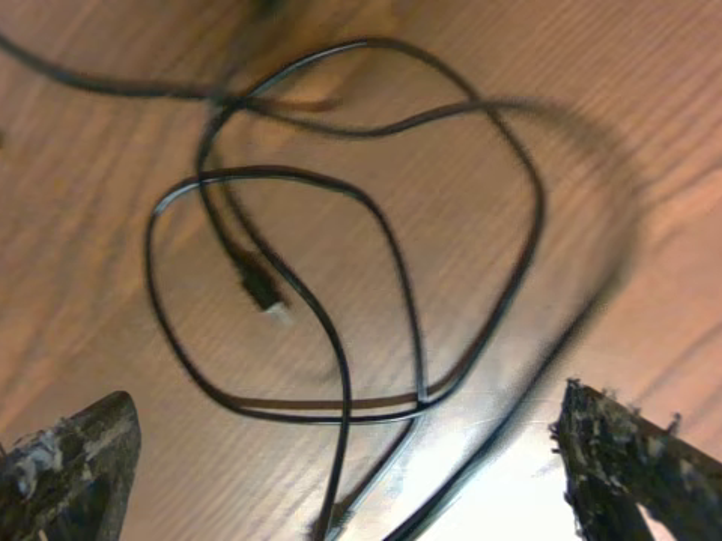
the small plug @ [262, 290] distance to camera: 10.2 in
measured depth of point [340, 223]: 10.2 in
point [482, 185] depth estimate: 10.2 in
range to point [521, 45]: 10.0 in
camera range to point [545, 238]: 10.3 in
